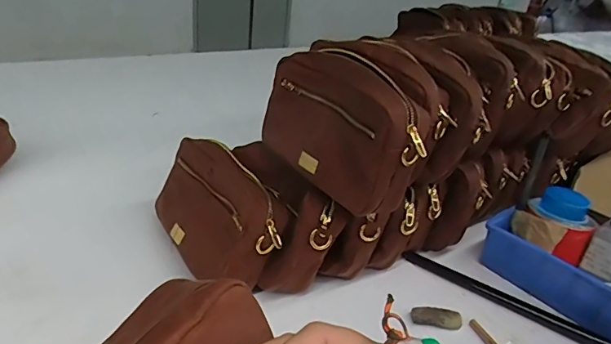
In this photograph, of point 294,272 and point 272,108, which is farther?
point 272,108

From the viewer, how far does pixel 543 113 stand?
62.1cm

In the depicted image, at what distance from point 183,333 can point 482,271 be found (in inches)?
18.48

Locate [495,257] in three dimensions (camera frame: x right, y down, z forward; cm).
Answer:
(24.2, 10.9, 58.9)

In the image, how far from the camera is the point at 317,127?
19.46 inches

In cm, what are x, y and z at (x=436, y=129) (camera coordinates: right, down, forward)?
(13.1, -4.3, 46.6)

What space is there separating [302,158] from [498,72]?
0.258 m

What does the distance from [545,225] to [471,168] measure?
11.4 cm

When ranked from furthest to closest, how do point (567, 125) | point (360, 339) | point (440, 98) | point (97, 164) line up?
point (97, 164)
point (567, 125)
point (440, 98)
point (360, 339)

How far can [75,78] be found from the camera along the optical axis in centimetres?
95.5

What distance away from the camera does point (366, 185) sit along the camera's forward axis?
0.441 meters

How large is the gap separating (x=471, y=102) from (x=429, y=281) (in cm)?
22.6

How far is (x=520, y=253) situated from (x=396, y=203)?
0.191 meters

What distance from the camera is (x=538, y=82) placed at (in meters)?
0.619

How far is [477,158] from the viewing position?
1.997 feet

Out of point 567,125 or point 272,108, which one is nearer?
point 272,108

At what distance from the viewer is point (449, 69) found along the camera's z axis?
1.729 ft

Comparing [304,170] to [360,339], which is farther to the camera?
[304,170]

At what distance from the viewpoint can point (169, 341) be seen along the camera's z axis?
210 millimetres

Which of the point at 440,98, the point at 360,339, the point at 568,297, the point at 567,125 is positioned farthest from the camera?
the point at 567,125

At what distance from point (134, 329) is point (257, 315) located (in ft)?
0.208

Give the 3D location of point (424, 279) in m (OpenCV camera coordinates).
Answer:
(0.147, 0.133, 0.570)

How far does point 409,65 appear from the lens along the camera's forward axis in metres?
0.489
